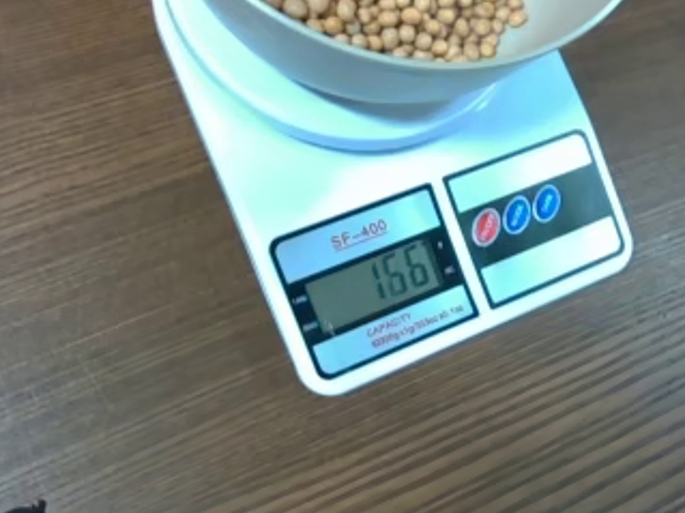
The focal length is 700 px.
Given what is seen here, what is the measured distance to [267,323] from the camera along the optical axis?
0.890 feet

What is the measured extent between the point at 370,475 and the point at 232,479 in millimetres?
52

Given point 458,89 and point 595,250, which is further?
point 595,250

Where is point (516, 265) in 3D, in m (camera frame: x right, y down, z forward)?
(0.070, 0.004, 0.276)

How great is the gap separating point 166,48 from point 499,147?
0.132 meters

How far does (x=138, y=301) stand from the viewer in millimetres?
266

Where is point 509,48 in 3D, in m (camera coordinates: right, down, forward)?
(0.062, -0.077, 0.260)

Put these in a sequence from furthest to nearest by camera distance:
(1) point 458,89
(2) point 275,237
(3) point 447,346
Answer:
(3) point 447,346 > (2) point 275,237 > (1) point 458,89

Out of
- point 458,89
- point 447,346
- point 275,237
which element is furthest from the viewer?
point 447,346

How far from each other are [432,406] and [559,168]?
11.0 cm

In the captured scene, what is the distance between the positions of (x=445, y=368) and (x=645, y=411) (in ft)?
0.301

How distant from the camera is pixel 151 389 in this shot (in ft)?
0.851

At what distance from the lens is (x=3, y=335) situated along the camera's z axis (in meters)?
0.256

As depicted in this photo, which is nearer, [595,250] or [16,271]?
[16,271]

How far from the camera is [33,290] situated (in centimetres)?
26.1

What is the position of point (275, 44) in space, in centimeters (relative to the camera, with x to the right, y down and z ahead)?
(-1.8, -5.8, 19.7)

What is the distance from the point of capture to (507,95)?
0.928 ft

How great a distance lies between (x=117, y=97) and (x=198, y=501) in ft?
0.515

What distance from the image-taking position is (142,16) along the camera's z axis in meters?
0.291

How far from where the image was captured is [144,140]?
28.0 centimetres

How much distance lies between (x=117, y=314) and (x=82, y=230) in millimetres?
34

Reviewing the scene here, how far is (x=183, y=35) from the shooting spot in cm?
25.5

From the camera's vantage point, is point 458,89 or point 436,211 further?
point 436,211
